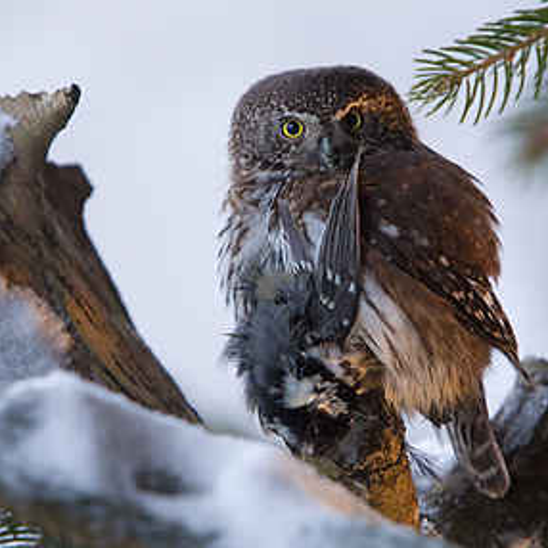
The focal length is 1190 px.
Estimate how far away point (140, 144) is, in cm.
51.3
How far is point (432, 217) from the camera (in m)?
0.406
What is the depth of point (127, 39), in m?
0.472
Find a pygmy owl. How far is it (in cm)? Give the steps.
Location: (393, 240)
Edges: (267, 79), (508, 485)
Span in the image = sqrt((508 - 267)**2 + (485 - 79)**2) = 472 px
Physical span ~ 16.5 cm
Distance from the camera = focal length * physical span / span in the image = 1190 * 16.5 / 472 = 41.6 cm
